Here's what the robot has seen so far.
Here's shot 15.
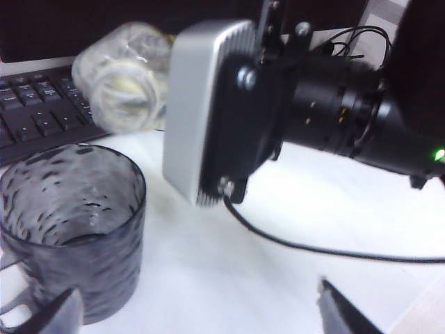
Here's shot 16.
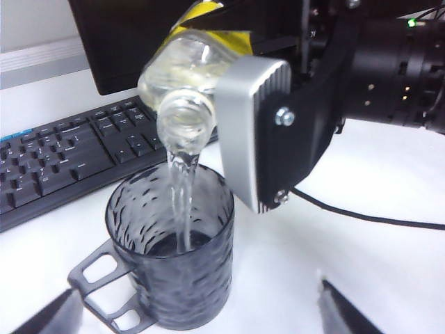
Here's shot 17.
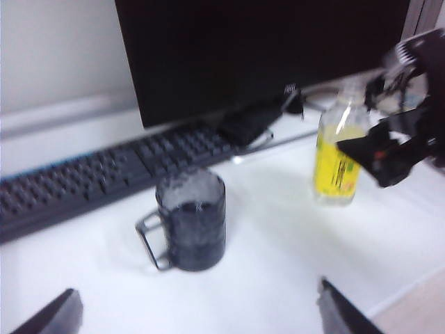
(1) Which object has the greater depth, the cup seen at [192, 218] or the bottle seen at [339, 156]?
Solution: bottle
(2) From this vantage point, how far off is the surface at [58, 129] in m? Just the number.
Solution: 0.514
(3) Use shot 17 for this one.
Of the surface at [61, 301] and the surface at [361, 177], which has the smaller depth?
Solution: surface at [61, 301]
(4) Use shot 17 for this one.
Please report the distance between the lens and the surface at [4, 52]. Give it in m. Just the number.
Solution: 0.438
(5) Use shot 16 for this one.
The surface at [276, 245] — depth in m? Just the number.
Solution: 0.278
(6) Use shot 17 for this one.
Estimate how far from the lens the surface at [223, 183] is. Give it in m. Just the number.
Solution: 0.354
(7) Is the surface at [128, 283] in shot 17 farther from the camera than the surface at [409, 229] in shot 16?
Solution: Yes.
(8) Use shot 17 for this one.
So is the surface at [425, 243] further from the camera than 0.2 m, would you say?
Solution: Yes.
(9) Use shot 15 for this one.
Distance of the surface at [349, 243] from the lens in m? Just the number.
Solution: 0.309
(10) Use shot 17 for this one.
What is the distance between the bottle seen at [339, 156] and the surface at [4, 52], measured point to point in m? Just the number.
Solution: 0.475
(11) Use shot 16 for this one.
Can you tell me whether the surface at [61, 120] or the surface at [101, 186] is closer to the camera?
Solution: surface at [101, 186]
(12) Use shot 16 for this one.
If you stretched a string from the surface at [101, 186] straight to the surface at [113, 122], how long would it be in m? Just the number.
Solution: 0.097
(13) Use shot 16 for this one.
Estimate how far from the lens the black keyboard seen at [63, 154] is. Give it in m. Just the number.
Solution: 0.340
